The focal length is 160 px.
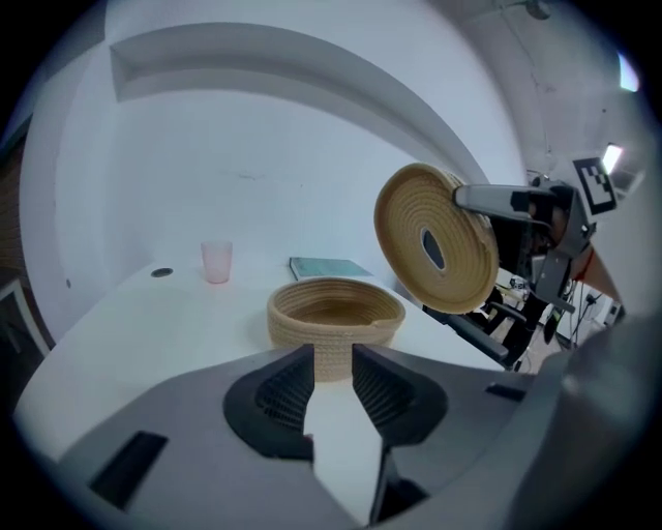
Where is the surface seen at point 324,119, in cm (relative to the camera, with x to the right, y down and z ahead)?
(-3.0, -50.7, 42.9)

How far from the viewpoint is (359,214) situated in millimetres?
611

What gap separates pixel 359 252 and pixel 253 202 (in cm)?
45.2

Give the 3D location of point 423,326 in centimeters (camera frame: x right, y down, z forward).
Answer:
(21.1, 14.5, 32.0)

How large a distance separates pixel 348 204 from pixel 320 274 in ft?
1.007

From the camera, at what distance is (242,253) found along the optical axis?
1.570ft

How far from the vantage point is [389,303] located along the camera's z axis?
10.21 inches

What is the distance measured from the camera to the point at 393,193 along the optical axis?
0.213 m

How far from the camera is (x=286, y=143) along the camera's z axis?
416mm

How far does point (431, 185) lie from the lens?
163 mm

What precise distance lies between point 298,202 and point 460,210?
46.8cm

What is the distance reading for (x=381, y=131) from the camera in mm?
523

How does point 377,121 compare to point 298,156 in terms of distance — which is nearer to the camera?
point 298,156

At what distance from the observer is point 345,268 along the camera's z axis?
0.539m

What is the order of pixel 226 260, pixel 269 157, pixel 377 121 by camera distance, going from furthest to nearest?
1. pixel 377 121
2. pixel 269 157
3. pixel 226 260

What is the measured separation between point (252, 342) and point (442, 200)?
1.083 feet

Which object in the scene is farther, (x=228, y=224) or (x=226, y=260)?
(x=228, y=224)

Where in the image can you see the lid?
(434, 238)
